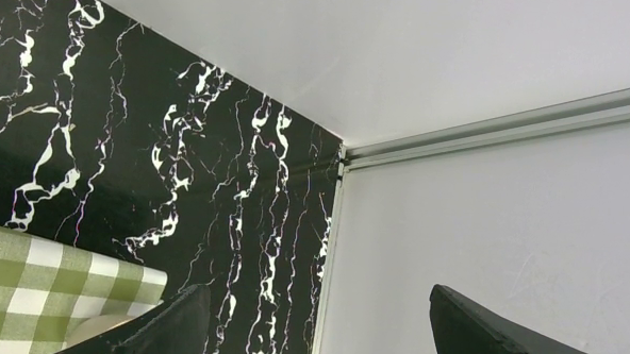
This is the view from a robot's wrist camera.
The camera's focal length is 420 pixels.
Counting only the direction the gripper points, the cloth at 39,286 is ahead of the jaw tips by 0.12 meters.
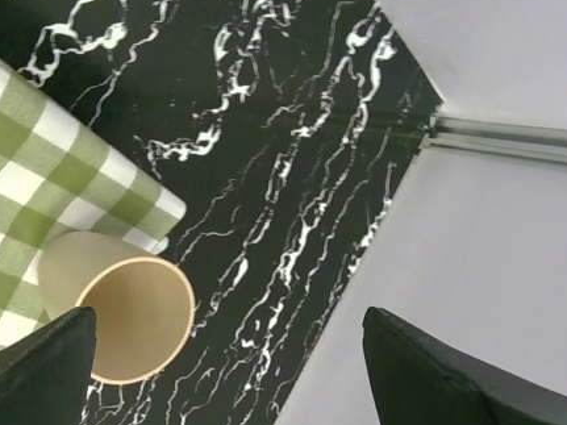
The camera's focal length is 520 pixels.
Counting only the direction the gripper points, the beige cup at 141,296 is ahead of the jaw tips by 0.11 meters.
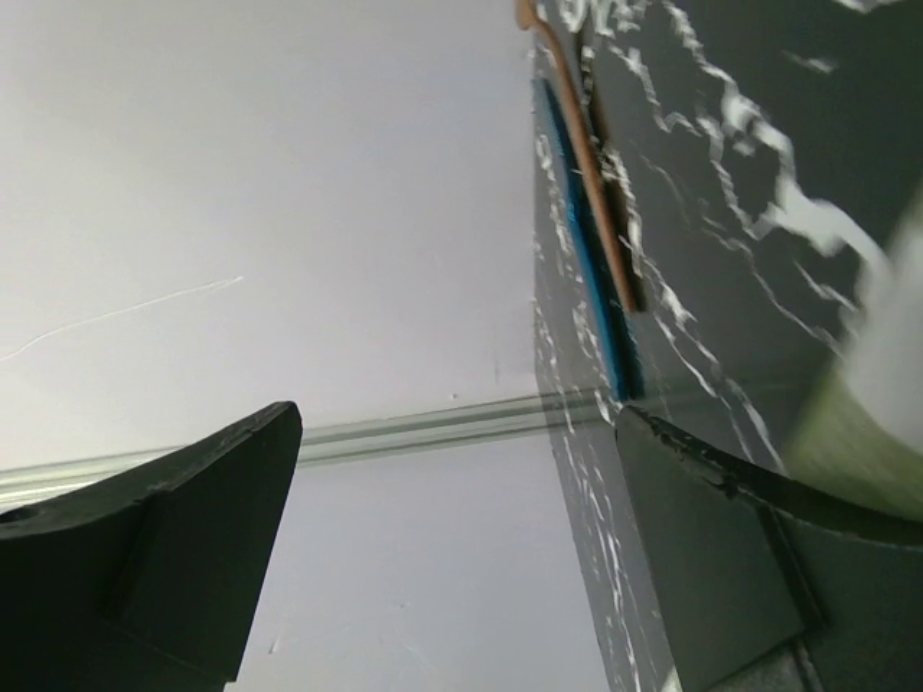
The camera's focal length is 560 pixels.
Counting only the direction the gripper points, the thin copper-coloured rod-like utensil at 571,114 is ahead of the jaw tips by 0.16 meters.
